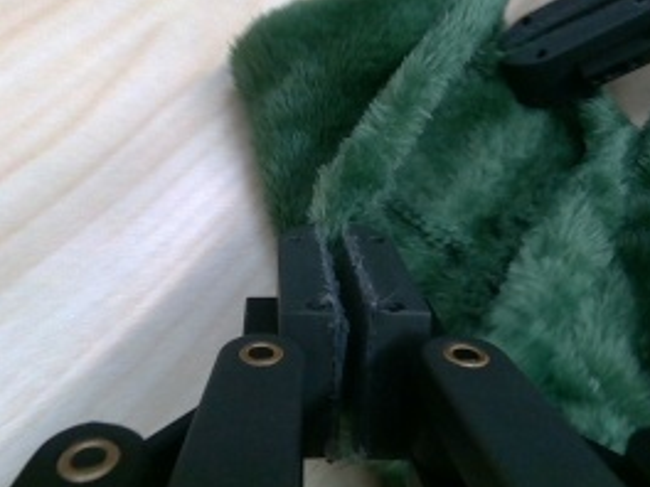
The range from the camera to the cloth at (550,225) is 130 millimetres.
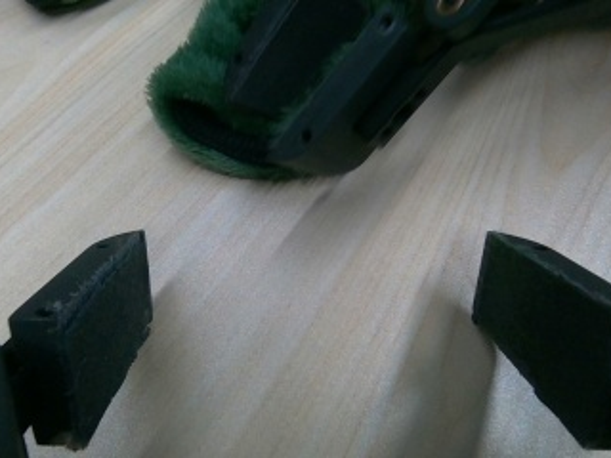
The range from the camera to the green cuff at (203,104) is 112 millimetres.
